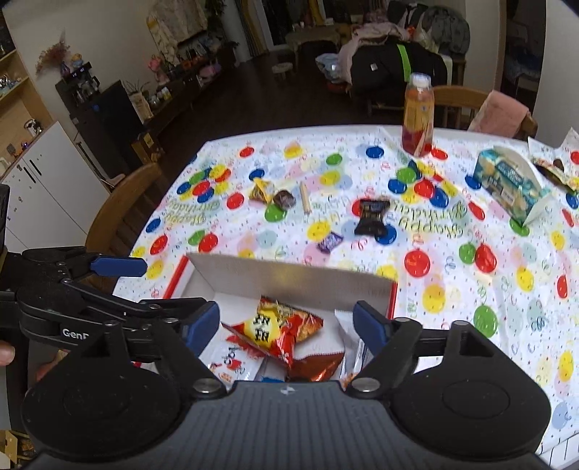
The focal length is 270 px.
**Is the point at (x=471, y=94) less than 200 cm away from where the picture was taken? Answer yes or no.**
Yes

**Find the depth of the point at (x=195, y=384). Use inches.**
Roughly 2.2 in from the viewpoint.

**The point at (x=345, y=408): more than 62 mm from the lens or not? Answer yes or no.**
No

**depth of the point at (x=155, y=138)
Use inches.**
Looks like 87.3 in.

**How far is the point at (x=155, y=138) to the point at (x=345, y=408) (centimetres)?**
approx 269.8 cm

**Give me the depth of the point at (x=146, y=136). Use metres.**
Close to 2.100 m.

